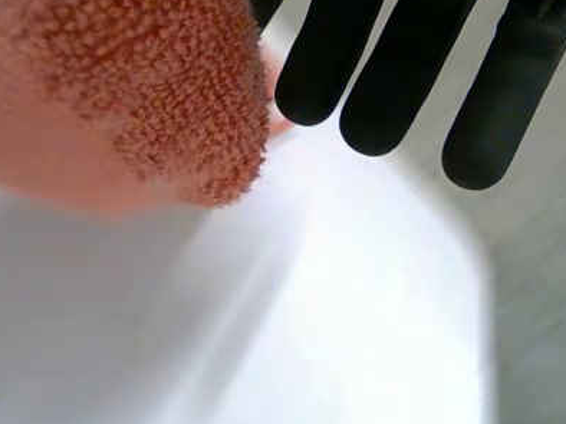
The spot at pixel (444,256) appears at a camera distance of 56.6 cm.
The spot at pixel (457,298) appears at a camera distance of 53.4 cm.
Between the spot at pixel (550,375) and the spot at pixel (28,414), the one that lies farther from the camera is the spot at pixel (550,375).
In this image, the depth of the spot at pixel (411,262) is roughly 50.0 cm.
